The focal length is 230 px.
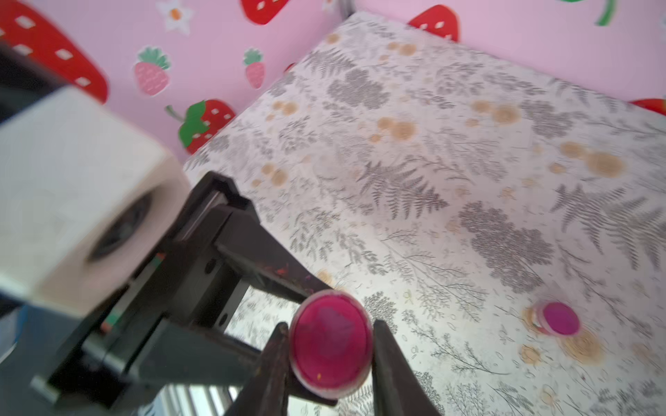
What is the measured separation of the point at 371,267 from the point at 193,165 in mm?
512

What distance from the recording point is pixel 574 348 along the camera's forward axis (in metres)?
0.270

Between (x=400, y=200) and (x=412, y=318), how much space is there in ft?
0.564

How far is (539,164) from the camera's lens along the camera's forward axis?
36.3 cm

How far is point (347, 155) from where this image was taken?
0.472 metres

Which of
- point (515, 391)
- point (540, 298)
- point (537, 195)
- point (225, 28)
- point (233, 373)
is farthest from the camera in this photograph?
point (225, 28)

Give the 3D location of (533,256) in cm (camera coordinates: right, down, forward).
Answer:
(27.9, 6.6, 31.7)

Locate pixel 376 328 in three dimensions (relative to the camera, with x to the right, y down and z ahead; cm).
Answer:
(1.8, 4.4, 8.8)

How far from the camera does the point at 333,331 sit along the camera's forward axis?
0.087 meters

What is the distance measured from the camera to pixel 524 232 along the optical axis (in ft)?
1.086

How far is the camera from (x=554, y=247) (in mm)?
315

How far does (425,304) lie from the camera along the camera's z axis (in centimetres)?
32.9

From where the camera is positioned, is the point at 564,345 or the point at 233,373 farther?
the point at 564,345

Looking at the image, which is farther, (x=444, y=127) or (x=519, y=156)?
(x=444, y=127)

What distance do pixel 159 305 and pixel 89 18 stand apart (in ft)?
1.952

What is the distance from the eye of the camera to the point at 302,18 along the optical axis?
64.2 cm

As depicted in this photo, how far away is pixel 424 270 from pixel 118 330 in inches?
13.60
